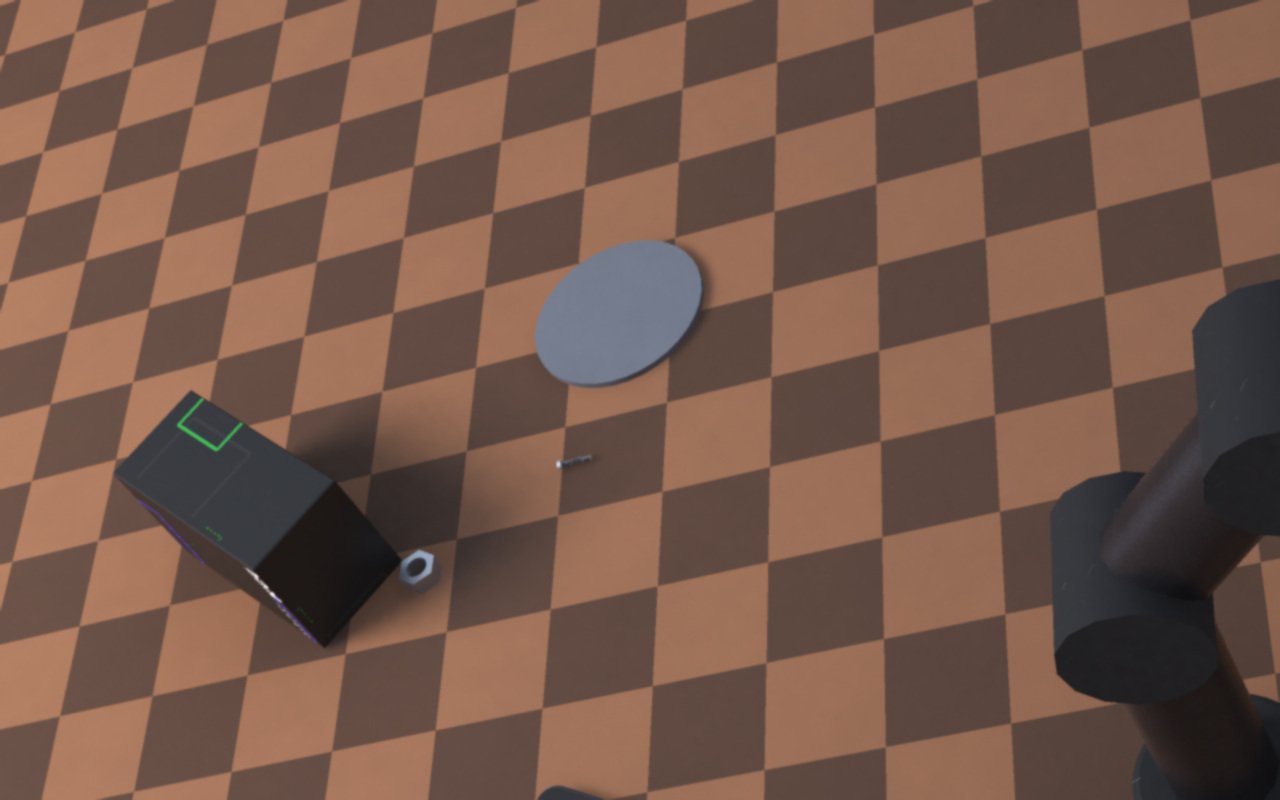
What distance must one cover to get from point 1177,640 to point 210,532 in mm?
587

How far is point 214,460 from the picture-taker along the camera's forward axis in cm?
139.6

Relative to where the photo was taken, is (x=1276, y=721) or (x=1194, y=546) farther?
(x=1276, y=721)

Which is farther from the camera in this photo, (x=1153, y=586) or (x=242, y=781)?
(x=242, y=781)

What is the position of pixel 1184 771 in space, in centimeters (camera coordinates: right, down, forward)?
(21.7, 14.8, 104.3)

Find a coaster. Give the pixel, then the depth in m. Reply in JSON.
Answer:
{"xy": [619, 314], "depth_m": 1.443}

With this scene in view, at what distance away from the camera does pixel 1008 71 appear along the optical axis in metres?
1.44

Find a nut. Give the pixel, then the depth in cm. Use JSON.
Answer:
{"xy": [415, 567], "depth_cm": 138.9}

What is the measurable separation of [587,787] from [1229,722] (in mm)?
352

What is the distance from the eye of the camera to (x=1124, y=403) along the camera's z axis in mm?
1265

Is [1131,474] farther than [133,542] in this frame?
No

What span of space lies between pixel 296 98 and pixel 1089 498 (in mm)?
850

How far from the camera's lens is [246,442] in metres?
1.39

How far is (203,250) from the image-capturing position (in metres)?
1.64

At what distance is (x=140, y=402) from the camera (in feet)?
5.17

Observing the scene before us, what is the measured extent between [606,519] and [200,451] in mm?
226

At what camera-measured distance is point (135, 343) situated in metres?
1.61

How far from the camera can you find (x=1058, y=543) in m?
0.99

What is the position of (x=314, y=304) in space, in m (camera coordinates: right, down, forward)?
(-0.195, -0.057, 1.564)
